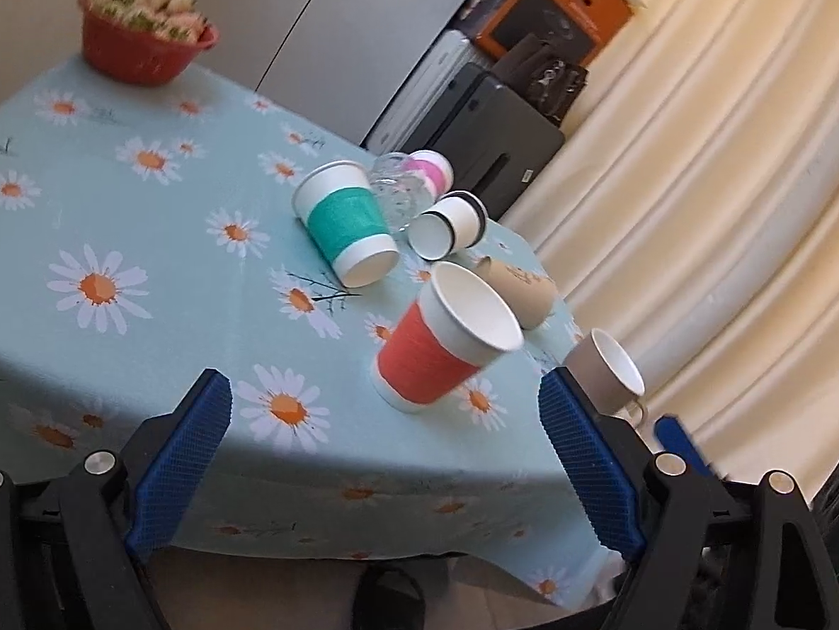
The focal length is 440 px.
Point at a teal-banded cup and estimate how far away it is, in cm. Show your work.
Location: (340, 214)
Edges: (320, 166), (369, 284)
Apparent span = √((369 − 320)² + (284 − 166)²) = 128 px
Actual span ≈ 11.0 cm
Distance from the camera = focal length × actual span ÷ apparent span = 440 × 11.0 ÷ 128 = 37.8 cm
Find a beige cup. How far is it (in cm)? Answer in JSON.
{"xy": [529, 293], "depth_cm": 48.6}
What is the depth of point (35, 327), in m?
0.172
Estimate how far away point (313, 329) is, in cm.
31.2
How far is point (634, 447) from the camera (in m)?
0.075
